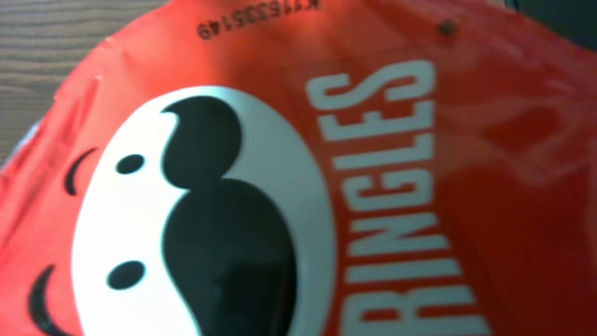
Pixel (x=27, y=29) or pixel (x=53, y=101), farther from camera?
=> pixel (x=27, y=29)
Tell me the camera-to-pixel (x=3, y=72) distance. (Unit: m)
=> 0.193
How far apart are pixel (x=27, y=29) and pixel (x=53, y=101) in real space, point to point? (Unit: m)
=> 0.074
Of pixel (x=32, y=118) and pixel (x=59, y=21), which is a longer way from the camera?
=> pixel (x=59, y=21)
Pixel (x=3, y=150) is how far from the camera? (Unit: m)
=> 0.168
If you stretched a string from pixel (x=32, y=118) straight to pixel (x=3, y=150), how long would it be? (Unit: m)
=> 0.023
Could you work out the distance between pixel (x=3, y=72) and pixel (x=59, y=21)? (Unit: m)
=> 0.048
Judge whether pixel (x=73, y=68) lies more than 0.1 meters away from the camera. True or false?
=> True
